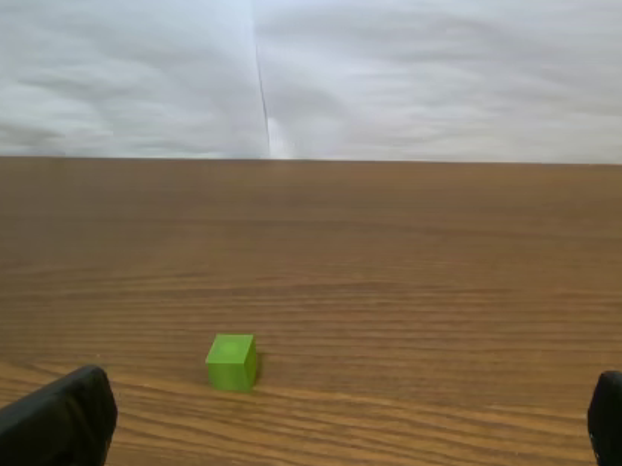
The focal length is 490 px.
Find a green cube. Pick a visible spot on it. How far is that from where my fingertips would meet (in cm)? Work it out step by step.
Where the fingertips would meet: at (350, 396), depth ~ 9.9 cm
Green cube: at (234, 358), depth ~ 32.3 cm
Ahead = object depth - fingertip depth = 32.3 - 9.9 = 22.4 cm
Right of the fingertips ~ -7.6 cm
Down from the fingertips ~ 4.3 cm
Total distance = sqrt(ahead**2 + right**2 + down**2) = sqrt(22.4**2 + (-7.6)**2 + 4.3**2) = 24.0 cm
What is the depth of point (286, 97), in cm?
62.4
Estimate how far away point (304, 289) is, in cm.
42.4
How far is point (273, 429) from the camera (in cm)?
30.1
